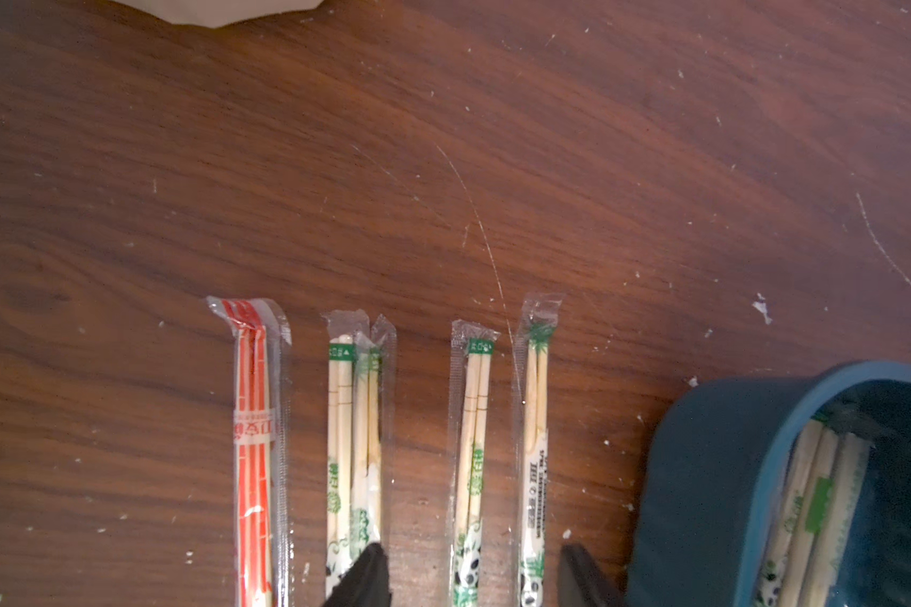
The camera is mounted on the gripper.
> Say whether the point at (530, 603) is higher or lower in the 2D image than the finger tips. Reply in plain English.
The point at (530, 603) is lower in the 2D image.
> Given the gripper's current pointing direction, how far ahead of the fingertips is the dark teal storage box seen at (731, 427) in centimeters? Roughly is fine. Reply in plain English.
Estimated 4cm.
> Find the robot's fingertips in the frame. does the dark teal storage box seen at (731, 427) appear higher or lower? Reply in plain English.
In the frame, the dark teal storage box seen at (731, 427) appears higher than the robot's fingertips.
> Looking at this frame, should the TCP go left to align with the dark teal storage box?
nope
